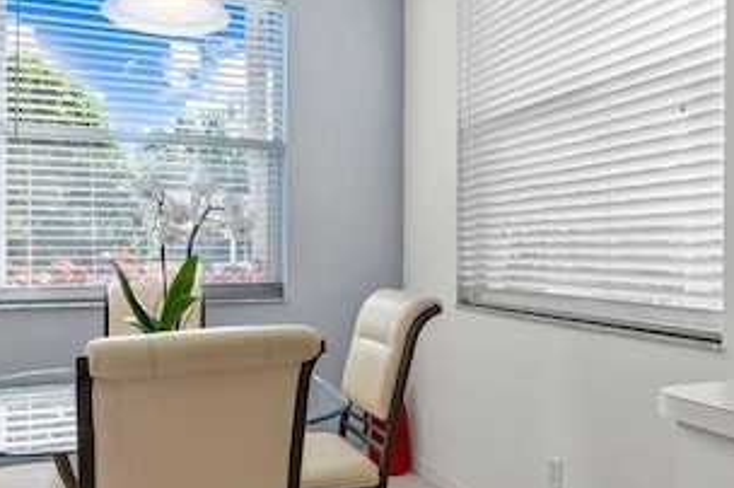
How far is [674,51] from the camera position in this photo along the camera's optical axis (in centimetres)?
206

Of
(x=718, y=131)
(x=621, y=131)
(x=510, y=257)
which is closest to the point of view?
(x=718, y=131)

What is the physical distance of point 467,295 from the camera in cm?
315

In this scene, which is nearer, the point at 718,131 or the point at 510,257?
the point at 718,131

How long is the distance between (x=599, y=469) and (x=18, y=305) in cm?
252

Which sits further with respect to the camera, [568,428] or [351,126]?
[351,126]

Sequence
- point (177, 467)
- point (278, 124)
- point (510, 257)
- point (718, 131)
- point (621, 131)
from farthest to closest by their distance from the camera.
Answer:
point (278, 124) → point (510, 257) → point (621, 131) → point (718, 131) → point (177, 467)

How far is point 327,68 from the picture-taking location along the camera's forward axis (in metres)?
3.62

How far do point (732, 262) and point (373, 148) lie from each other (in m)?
2.17

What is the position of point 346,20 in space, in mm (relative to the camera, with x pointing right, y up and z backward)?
(-118, 1205, -3664)

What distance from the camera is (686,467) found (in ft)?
3.90

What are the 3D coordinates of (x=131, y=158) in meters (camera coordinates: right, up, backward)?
(-1.16, 0.42, -3.27)

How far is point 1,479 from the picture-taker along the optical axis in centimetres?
190

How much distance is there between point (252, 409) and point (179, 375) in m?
0.19

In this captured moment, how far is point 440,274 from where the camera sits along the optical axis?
335cm

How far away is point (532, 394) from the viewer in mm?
2621

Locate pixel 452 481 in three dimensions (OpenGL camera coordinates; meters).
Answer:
(0.39, -1.11, -3.14)

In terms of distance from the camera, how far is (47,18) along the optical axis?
3131 millimetres

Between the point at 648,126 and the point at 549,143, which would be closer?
the point at 648,126

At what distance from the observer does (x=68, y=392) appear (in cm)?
211

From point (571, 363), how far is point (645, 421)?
1.22 feet

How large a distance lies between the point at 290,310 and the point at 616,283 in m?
1.78

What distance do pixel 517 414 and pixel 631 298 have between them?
752mm
